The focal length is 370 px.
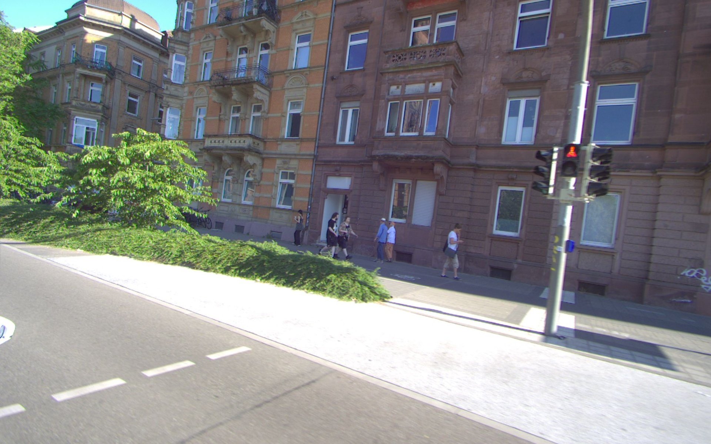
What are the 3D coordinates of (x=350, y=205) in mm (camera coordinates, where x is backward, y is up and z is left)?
(-17804, 1246, 312)

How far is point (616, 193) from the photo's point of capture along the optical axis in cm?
1268

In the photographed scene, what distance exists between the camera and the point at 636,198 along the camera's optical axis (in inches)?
480

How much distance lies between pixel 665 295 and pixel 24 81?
1658 inches

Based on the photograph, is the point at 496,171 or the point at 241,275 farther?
the point at 496,171

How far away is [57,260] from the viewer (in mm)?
8184

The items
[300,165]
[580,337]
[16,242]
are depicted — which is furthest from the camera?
[300,165]

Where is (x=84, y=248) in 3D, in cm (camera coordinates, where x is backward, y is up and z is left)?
(-961, -41, 716)

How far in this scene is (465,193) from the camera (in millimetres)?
14800

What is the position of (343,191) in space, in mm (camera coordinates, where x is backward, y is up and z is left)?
(-17989, 1916, 674)

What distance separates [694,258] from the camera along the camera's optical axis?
36.8 ft

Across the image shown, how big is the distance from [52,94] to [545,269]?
4535cm

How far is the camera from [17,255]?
27.5 ft

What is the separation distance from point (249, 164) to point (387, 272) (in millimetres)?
11577

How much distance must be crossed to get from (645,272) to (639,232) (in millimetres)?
1257

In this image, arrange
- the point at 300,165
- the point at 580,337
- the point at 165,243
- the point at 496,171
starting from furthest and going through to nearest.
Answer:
the point at 300,165
the point at 496,171
the point at 165,243
the point at 580,337

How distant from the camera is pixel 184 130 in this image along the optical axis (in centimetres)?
2447

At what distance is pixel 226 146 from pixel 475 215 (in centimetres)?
1430

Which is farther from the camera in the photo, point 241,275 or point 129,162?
point 129,162

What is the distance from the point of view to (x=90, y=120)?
105ft

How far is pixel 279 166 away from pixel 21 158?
1059cm

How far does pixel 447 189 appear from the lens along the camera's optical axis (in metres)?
15.1

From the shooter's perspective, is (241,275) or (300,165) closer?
(241,275)
